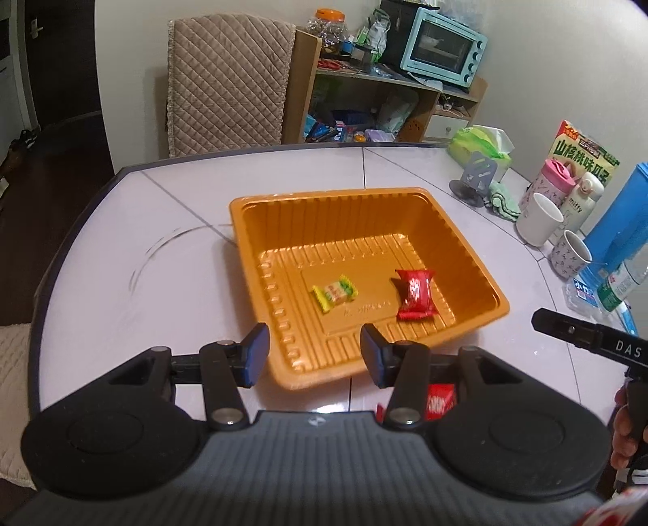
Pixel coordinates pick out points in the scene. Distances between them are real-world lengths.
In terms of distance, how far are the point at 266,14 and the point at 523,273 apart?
1.231 metres

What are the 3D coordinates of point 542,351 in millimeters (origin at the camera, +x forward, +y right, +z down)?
(343, 336, 143)

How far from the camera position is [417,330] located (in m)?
0.330

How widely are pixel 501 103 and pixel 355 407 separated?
1.443 m

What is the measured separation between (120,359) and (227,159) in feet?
1.210

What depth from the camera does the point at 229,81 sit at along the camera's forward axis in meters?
0.886

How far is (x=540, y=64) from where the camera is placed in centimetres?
81.6

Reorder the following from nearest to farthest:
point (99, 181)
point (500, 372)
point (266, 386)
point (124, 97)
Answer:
point (500, 372) < point (266, 386) < point (124, 97) < point (99, 181)

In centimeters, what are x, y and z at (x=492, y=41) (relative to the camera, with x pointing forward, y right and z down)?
(97.2, 82.7, -101.7)

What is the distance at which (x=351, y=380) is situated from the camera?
0.931 ft

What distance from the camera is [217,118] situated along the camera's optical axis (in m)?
0.966

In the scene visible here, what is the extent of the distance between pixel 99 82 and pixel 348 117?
1105 millimetres

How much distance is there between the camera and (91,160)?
64.02 inches

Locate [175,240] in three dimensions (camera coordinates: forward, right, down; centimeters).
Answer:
(35.4, -18.1, -1.9)

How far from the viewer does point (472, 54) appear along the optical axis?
1029 millimetres

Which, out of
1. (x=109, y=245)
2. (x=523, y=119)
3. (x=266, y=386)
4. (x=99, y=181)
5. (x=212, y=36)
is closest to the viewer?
(x=266, y=386)

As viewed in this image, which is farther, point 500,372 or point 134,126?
point 134,126

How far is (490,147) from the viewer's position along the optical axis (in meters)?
0.590

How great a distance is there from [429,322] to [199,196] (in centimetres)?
35.9

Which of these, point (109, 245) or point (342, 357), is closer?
point (342, 357)

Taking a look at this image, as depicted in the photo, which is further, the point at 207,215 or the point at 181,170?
the point at 181,170

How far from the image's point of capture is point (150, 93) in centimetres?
97.8

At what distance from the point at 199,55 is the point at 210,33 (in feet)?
0.273
